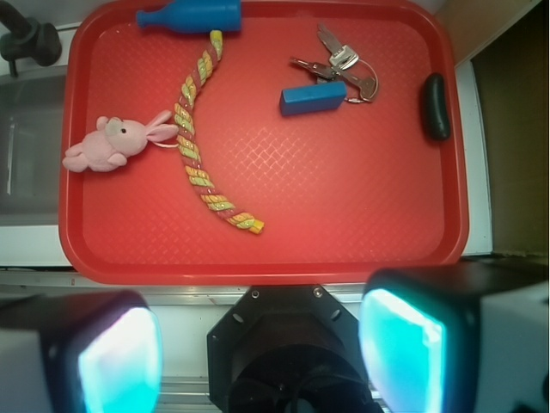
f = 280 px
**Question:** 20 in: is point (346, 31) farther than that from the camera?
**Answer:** nope

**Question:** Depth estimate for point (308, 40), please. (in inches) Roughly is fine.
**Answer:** 12 in

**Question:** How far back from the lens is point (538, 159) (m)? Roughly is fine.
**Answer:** 0.24 m

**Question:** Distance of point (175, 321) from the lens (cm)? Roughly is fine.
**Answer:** 28 cm

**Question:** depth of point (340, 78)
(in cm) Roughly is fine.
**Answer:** 29 cm

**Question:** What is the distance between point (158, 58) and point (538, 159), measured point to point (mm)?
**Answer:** 391 mm

